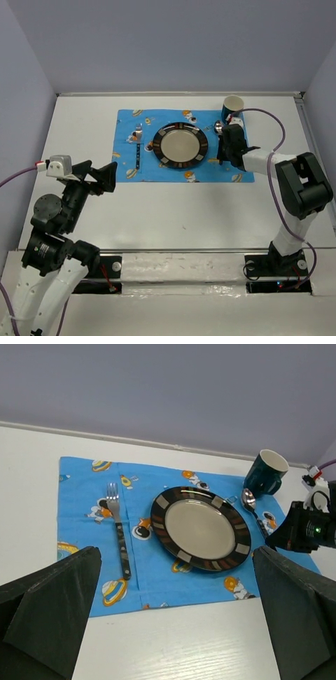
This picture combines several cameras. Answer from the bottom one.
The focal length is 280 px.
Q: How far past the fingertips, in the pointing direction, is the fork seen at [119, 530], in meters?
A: 0.224
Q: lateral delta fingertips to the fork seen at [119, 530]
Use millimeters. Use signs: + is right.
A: -119
